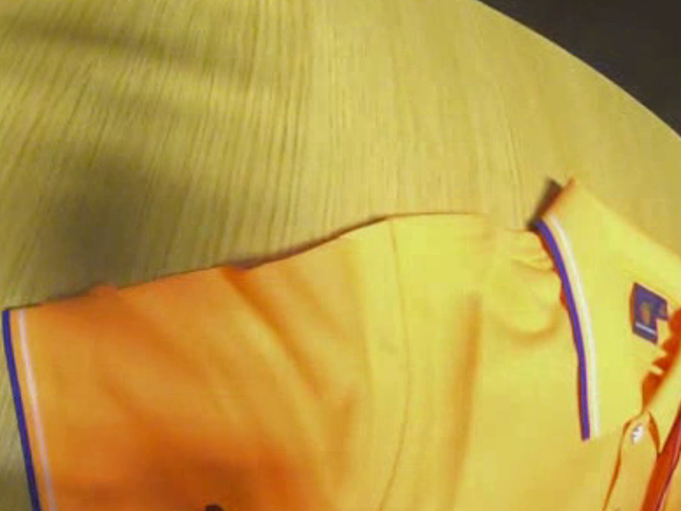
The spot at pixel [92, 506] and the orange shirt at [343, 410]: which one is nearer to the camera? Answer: spot at pixel [92, 506]
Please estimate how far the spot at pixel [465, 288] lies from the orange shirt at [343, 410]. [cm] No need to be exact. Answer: 8
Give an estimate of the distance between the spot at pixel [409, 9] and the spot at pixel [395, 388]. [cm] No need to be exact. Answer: 23
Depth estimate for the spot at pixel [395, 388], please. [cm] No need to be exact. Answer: 19
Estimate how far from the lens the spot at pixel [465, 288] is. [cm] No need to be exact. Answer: 23
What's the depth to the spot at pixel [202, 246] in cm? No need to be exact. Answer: 18
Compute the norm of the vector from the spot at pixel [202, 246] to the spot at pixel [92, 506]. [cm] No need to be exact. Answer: 10
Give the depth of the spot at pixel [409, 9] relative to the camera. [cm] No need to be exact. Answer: 30
